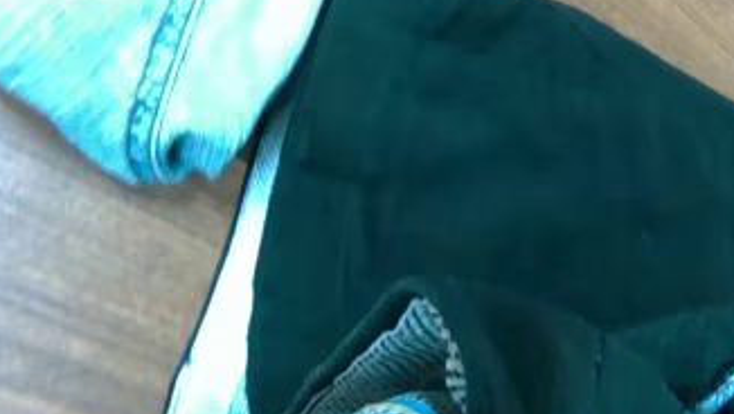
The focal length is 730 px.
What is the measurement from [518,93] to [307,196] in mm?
106

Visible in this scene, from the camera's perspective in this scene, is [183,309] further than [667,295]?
No

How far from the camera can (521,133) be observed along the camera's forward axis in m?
0.313

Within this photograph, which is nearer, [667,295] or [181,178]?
[181,178]

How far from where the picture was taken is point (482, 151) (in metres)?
0.305

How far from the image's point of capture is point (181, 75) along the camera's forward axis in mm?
224

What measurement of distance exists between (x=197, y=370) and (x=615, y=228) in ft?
0.625

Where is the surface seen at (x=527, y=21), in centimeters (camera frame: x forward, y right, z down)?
(31.5, 7.1, -8.1)

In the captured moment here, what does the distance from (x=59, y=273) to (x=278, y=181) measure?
0.075 m

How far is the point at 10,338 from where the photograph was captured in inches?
9.62

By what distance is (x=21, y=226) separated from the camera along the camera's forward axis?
0.250 meters

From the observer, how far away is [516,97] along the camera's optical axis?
313mm

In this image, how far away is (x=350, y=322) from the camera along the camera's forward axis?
0.271 m

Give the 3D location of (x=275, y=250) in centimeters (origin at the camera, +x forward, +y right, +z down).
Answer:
(27.1, -3.1, 1.6)

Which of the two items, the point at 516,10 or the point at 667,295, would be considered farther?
the point at 667,295

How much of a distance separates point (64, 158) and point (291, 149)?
0.072 metres

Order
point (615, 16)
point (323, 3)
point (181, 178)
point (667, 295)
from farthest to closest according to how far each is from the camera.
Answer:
point (615, 16) → point (667, 295) → point (323, 3) → point (181, 178)

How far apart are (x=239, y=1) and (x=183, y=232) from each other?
8.2 cm

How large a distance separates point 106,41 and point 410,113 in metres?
0.115

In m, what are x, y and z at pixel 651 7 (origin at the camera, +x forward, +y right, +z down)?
(0.369, 0.150, -0.106)

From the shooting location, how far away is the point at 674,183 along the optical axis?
0.346 m

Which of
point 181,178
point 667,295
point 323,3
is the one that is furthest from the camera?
point 667,295

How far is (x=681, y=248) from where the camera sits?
342 millimetres
